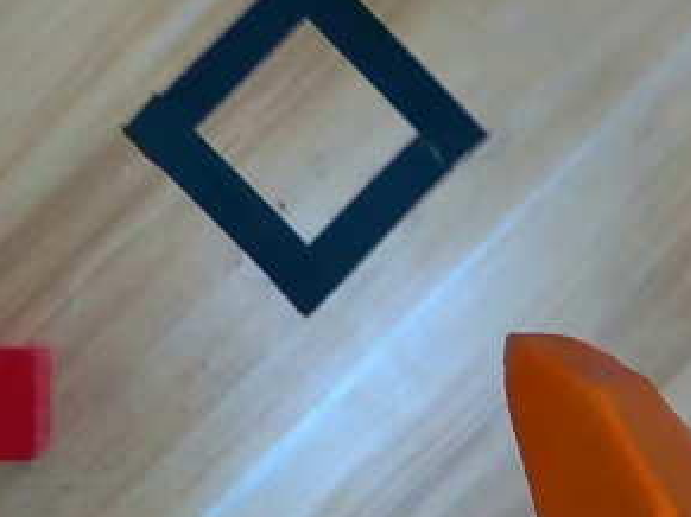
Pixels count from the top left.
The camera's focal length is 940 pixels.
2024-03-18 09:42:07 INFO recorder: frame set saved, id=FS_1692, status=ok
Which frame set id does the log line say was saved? FS_1692
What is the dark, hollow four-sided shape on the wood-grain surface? A square outline made of tape
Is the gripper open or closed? I can't tell, because only one finger of the gripper is in view.
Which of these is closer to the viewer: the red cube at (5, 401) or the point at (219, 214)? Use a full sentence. Between the red cube at (5, 401) and the point at (219, 214), the one closer to the camera is the red cube.
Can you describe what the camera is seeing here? The view looks down at a pale wood-grain surface with a square outline in dark tape on it. A red block is partly visible at the left edge, and an orange gripper finger comes in at the lower right. A bright streak of light runs diagonally across the surface.
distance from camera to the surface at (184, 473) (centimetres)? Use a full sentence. The z-distance from the camera to the surface at (184, 473) is 35.7 cm.
